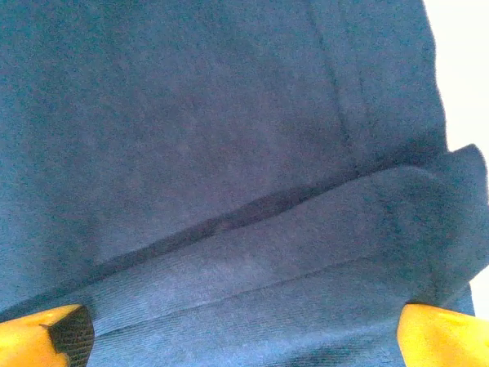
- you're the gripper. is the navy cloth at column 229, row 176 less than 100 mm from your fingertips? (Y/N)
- Y
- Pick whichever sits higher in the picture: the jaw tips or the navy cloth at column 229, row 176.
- the navy cloth at column 229, row 176
